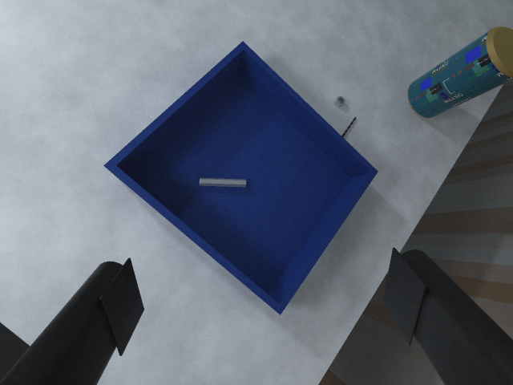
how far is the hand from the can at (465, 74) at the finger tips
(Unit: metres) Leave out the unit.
0.397
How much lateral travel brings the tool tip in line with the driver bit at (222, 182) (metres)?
left 0.040
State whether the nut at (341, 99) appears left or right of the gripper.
right
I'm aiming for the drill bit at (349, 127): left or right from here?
right
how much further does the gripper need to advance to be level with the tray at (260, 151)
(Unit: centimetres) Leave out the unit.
25.3
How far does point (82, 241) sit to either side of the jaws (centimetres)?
left 17.9
